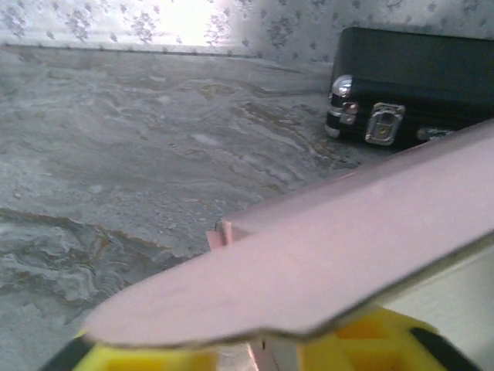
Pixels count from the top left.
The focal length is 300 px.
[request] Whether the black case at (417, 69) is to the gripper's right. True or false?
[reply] True.
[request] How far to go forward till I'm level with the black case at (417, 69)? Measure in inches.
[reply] Approximately 10.1 in.
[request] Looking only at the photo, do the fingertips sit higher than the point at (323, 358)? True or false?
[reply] True.
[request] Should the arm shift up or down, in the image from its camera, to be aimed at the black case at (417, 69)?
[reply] Up.
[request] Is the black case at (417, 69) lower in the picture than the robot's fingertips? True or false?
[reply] False.
